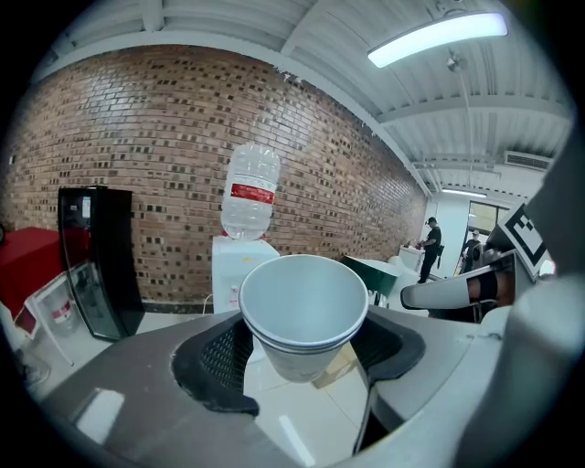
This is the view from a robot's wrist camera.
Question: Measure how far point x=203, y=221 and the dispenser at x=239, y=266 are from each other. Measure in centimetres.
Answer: Somewhere around 63.6cm.

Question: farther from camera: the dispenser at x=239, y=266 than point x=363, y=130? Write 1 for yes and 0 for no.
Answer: 0

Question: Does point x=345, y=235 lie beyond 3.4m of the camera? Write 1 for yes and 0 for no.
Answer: 0

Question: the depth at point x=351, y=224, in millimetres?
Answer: It's 1651mm away.

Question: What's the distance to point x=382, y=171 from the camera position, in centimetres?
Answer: Depth: 176.2cm.

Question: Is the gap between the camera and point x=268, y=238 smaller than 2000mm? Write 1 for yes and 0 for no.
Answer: 1

